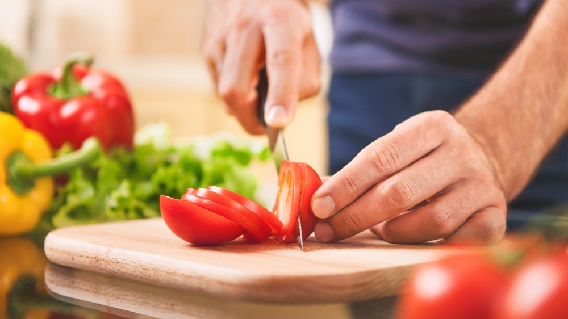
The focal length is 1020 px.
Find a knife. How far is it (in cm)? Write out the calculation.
Location: (273, 135)
Edge pixels: (259, 72), (302, 249)
Size in pixels = sqrt((302 - 259)^2 + (249 - 72)^2) = 182 px
Actual size: about 13.9 cm
Distance from the camera = focal length * actual size / size in pixels = 1020 * 13.9 / 182 = 77.9 cm
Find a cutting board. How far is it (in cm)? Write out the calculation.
Location: (242, 263)
Edge pixels: (45, 249), (474, 249)
Size in pixels = 474 - 45 = 429 px
Actual size: about 26.0 cm
Distance from the camera = focal length * actual size / size in pixels = 1020 * 26.0 / 429 = 61.8 cm
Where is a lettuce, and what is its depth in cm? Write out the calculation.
Location: (150, 177)
Edge pixels: (43, 216), (266, 148)
Size in pixels = sqrt((266 - 43)^2 + (216 - 148)^2) = 233 px
Actual size: about 20.2 cm
Distance from the camera = focal length * actual size / size in pixels = 1020 * 20.2 / 233 = 88.4 cm
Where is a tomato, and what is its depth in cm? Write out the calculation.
Location: (245, 210)
Edge pixels: (166, 223), (310, 199)
Size in pixels = sqrt((310 - 166)^2 + (223 - 199)^2) = 146 px
Actual size: about 9.7 cm
Distance from the camera = focal length * actual size / size in pixels = 1020 * 9.7 / 146 = 67.8 cm
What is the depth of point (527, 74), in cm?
77.2
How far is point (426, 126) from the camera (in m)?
0.677
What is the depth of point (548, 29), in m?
0.793
